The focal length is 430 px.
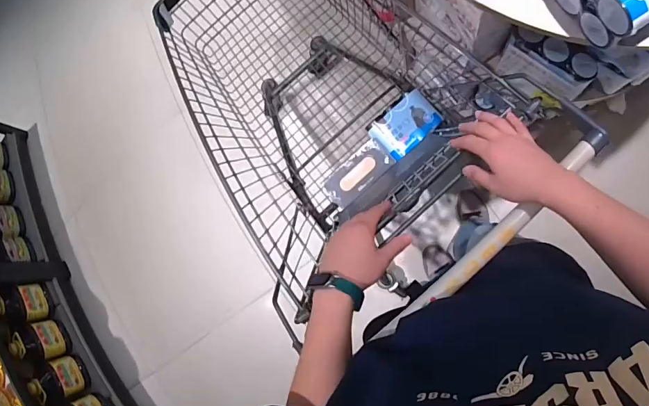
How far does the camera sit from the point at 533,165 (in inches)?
17.79

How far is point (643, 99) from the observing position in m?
1.198

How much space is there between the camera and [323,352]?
48.4 cm

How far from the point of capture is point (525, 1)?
44.3 centimetres

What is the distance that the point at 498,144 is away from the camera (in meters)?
0.480

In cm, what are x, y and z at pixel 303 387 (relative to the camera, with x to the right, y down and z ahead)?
(-3.7, 21.0, 46.2)

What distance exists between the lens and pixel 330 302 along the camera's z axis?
0.496 meters

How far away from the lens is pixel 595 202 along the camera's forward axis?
39.1 centimetres

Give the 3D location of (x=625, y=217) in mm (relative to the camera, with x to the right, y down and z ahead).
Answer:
(305, 25, 364)

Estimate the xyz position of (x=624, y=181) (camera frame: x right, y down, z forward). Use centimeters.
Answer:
(106.6, -5.1, 126.4)

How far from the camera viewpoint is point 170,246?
1.790 meters

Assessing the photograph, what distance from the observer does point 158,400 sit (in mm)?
1535
